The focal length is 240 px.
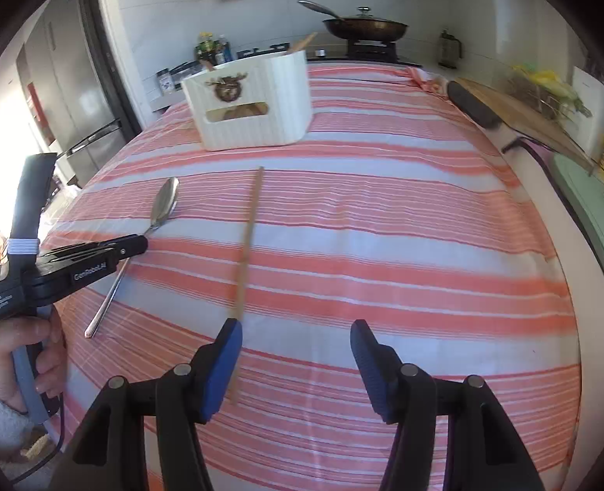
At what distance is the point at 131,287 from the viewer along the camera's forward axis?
17.9cm

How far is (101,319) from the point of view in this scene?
0.520 ft

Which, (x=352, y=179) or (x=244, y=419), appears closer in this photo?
(x=244, y=419)

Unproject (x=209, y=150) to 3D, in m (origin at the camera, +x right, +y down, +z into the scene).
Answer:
(-0.140, -0.148, 0.327)

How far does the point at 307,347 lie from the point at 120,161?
57.1 cm

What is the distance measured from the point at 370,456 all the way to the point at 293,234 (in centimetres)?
17.0

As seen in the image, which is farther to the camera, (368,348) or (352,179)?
(352,179)

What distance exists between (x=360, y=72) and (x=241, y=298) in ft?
2.12

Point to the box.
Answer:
(252,107)

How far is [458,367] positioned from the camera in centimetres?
11.1

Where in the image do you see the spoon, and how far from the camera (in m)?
(165, 206), 0.228 m

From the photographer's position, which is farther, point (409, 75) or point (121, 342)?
point (409, 75)

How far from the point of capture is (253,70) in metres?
0.22

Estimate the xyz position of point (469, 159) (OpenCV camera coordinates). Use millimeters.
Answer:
(214, -113, 237)

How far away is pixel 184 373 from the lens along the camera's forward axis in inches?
2.64

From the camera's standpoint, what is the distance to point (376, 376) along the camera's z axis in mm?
75

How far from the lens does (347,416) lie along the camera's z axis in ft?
0.34

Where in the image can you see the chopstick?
(248, 239)

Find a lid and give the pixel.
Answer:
[365, 15]

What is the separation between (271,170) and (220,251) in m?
0.12

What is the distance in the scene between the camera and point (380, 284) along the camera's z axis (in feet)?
0.52
